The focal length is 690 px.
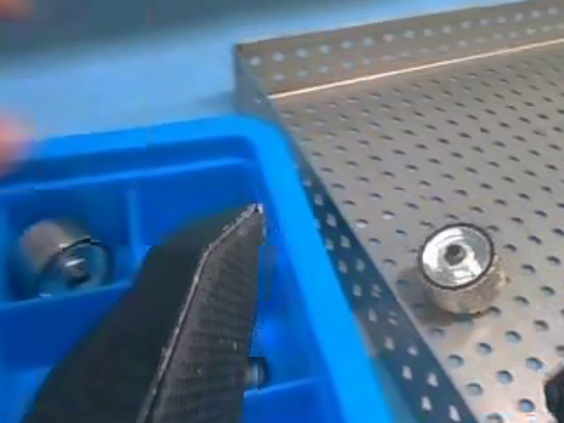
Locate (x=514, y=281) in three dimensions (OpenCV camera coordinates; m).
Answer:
(0.108, 0.032, 0.308)

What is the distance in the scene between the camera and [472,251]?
0.995 feet

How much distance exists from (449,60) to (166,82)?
18.6 centimetres

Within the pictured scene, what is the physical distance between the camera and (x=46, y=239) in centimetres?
27.6

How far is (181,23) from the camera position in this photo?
0.485m

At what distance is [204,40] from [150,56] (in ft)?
0.129

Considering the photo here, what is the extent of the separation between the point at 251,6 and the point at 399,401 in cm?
33.3

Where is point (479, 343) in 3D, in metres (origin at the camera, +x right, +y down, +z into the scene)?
(0.084, 0.056, 0.285)

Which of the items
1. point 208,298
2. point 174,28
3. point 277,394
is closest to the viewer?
point 208,298

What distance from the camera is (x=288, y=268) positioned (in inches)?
9.74

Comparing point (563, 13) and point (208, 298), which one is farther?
point (563, 13)

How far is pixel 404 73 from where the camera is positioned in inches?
17.16

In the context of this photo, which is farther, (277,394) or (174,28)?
(174,28)

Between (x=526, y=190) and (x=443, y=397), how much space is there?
6.14 inches

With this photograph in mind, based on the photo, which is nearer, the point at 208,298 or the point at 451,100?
the point at 208,298

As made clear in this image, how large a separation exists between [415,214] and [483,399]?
10.5 cm

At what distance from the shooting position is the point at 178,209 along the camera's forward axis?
312 millimetres

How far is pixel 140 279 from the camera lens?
0.081 meters

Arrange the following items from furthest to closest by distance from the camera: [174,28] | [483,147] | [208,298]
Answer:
1. [174,28]
2. [483,147]
3. [208,298]

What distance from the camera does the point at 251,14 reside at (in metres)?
0.495

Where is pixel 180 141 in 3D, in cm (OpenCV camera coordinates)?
(-4.2, -3.0, 29.2)

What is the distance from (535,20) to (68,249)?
346 millimetres

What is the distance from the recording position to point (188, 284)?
79 mm
